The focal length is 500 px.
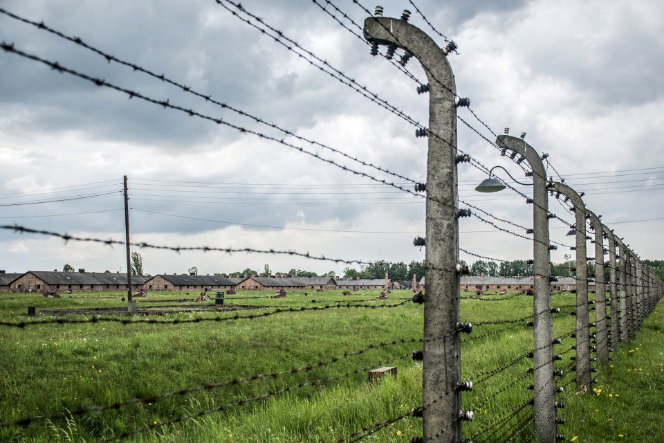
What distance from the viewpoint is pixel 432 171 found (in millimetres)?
4055

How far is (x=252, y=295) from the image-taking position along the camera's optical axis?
223 feet

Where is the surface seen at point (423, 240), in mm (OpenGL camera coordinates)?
(742, -154, -4035)

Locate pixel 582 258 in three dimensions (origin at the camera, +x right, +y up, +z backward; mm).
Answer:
(4939, -729, -9812)

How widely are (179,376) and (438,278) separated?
12.7 metres

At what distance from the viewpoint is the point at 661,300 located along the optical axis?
5338cm

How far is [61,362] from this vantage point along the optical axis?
1441 centimetres

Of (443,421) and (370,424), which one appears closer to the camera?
(443,421)

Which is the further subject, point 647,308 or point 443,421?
point 647,308

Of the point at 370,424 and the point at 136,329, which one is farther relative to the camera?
the point at 136,329

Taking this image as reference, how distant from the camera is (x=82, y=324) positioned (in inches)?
931

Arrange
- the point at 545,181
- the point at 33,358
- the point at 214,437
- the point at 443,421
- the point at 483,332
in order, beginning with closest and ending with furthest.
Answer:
the point at 443,421, the point at 545,181, the point at 214,437, the point at 33,358, the point at 483,332

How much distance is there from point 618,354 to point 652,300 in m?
23.2

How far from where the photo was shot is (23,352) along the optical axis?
1493cm

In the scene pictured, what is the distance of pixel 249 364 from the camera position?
16.5m

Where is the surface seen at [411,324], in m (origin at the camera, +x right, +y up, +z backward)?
(4.22, -5.46, -26.30)

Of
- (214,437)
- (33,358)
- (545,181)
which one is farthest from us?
(33,358)

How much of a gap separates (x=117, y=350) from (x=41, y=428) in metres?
5.32

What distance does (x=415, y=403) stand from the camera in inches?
367

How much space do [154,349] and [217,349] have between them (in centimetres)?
213

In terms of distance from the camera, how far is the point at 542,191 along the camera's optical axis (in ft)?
24.1

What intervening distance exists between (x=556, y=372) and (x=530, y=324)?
76cm

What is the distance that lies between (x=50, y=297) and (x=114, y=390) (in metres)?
39.1
